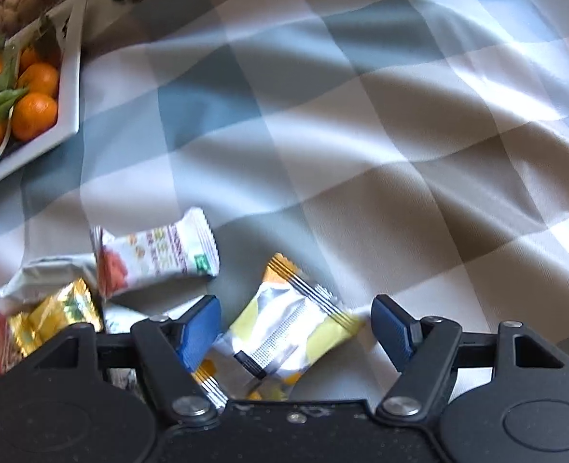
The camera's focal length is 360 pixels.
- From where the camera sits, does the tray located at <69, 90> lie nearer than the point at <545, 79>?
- No.
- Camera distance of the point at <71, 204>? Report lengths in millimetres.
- About 203 mm.
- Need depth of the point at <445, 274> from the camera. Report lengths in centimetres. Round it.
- About 16 cm.
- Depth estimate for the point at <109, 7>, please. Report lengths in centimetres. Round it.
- About 28 cm.
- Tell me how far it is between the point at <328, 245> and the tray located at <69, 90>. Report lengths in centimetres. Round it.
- About 22 cm.
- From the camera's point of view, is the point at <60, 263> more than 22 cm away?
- No.
